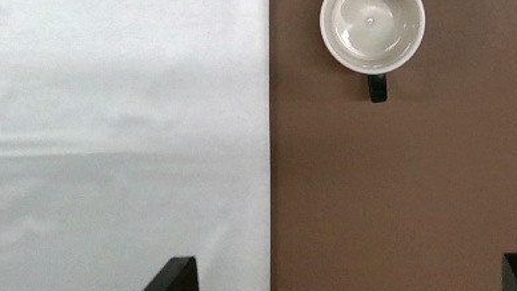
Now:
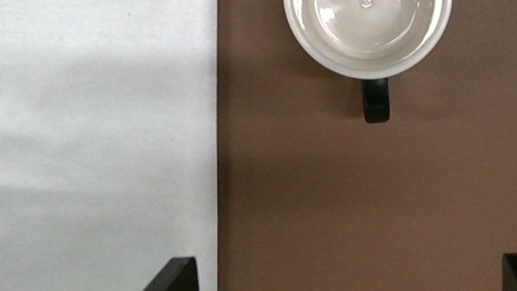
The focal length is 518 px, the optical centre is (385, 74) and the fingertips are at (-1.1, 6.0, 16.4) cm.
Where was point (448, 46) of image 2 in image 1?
[425, 50]
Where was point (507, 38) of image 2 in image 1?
[465, 44]
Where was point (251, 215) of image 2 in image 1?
[293, 172]
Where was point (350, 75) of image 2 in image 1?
[361, 71]
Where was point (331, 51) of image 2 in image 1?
[348, 56]
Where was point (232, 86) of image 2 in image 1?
[279, 80]
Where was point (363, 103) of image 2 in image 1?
[369, 89]
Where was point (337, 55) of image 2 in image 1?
[352, 58]
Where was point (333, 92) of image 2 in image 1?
[349, 82]
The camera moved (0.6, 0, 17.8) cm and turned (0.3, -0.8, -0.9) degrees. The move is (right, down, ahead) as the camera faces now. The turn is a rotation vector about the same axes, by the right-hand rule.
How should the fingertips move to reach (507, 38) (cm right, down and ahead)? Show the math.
Same point in image 1: (465, 44)
Lens distortion: small
Without the rotation = (465, 44) rotated by (-0.3, 0.8, 0.9) degrees = (473, 48)
Parallax in x = 473 - 507 = -34 px
Pixels from centre = 473 - 385 = 88 px
Depth = (focal length · move right - pixels from centre · move ahead) / parallax = (518 · 0.6 - 88 · 17.8) / (-34) = (310.8 - 1566.4) / (-34) = -1255.6 / (-34) = 36.9 cm
Right of the camera = (x - centre x) · depth / focal length = (507 - 385) · 36.9 / 518 = 8.7 cm
Down from the camera = (y - centre y) · depth / focal length = (38 - 74) · 36.9 / 518 = -2.6 cm
From the fingertips = (right, down, depth) - fingertips = (8.7, -2.6, 36.9) - (-1.1, 6.0, 16.4) = (9.8, -8.6, 20.5) cm
Between the fingers? no
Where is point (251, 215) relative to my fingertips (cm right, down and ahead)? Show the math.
Same point in image 1: (293, 172)
Lens distortion: small
Without the rotation = (293, 172) rotated by (-0.3, 0.8, 0.9) degrees = (299, 173)
Parallax in x = 299 - 251 = 48 px
Pixels from centre = 299 - 385 = -86 px
Depth = (focal length · move right - pixels from centre · move ahead) / parallax = (518 · 0.6 - (-86) · 17.8) / 48 = (310.8 - (-1530.8)) / 48 = 1841.6 / 48 = 38.4 cm
Right of the camera = (x - centre x) · depth / focal length = (251 - 385) · 38.4 / 518 = -9.9 cm
Down from the camera = (y - centre y) · depth / focal length = (215 - 74) · 38.4 / 518 = 10.5 cm
From the fingertips = (right, down, depth) - fingertips = (-9.9, 10.5, 38.4) - (-1.1, 6.0, 16.4) = (-8.8, 4.5, 22.0) cm
Between the fingers? no
